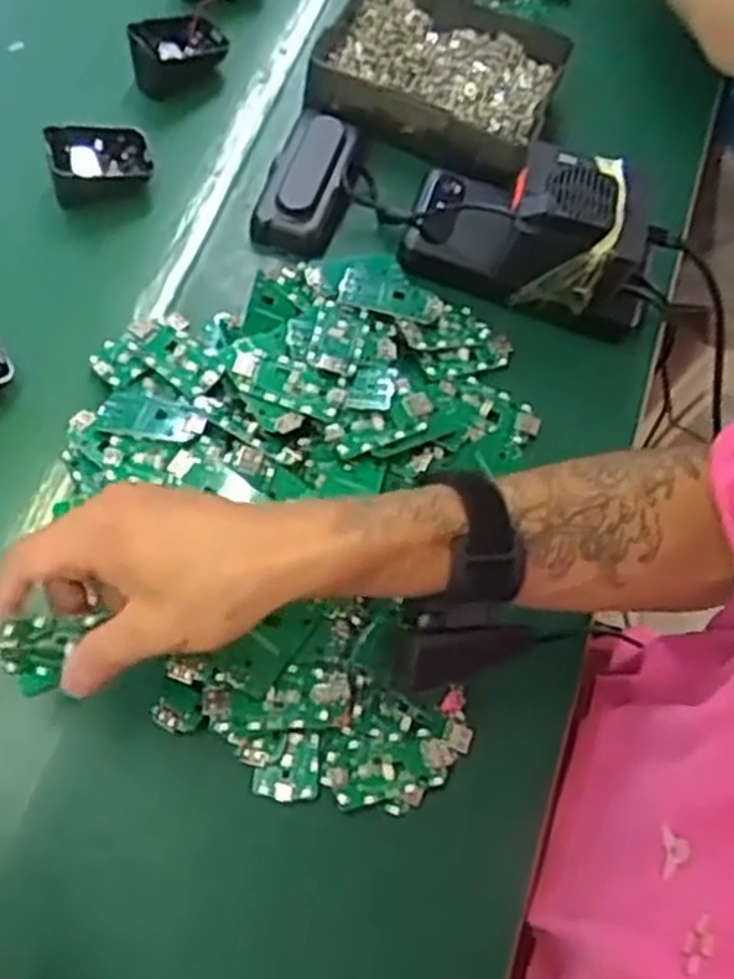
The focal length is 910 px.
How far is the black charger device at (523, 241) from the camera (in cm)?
55.7
